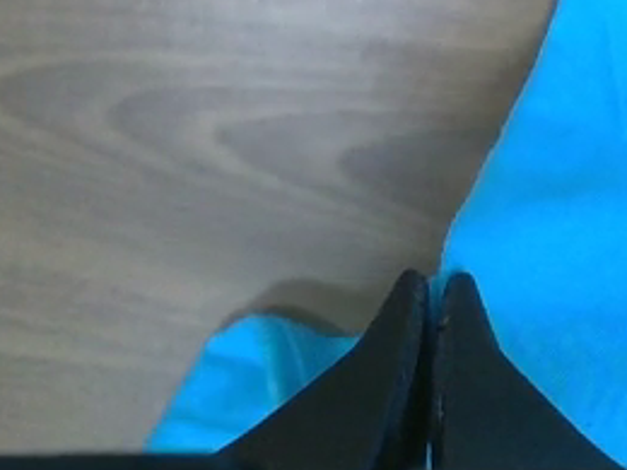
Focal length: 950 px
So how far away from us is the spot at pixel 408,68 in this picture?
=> 20.3 cm
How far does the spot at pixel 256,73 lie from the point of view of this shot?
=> 20.8 cm
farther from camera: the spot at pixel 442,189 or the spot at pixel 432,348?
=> The spot at pixel 442,189
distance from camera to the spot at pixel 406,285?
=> 13.7 cm
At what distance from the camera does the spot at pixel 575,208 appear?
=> 19.6 cm
